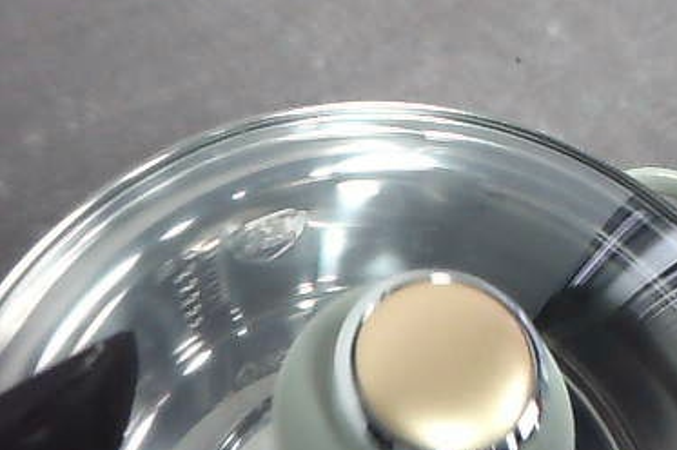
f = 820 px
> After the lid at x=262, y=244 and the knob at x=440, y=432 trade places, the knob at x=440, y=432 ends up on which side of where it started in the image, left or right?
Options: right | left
left
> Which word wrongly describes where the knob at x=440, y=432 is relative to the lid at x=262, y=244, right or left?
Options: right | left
left
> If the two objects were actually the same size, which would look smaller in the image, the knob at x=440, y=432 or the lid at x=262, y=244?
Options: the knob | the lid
the lid
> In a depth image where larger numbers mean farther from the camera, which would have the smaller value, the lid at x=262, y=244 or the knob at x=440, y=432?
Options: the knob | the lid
the knob
